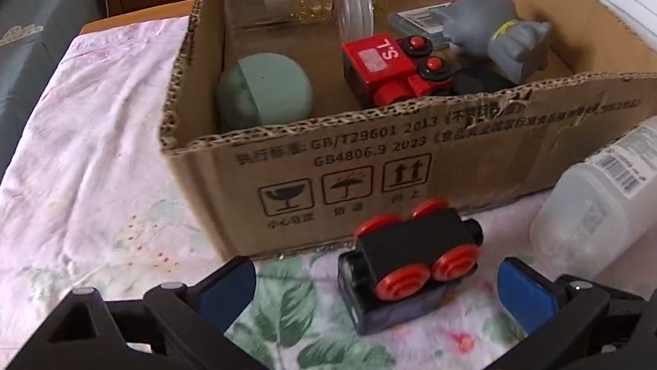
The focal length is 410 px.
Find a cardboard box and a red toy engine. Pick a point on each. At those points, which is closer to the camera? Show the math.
Cardboard box: at (273, 189), depth ≈ 14.6 cm
Red toy engine: at (386, 69), depth ≈ 20.9 cm
Compare the depths: 14.6 < 20.9
Closer to the camera: cardboard box
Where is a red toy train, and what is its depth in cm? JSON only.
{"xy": [401, 268], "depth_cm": 13.2}
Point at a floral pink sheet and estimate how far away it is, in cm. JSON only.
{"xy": [90, 206], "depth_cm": 19.0}
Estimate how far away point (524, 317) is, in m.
0.119
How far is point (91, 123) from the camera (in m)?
0.234
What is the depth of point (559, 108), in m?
0.160
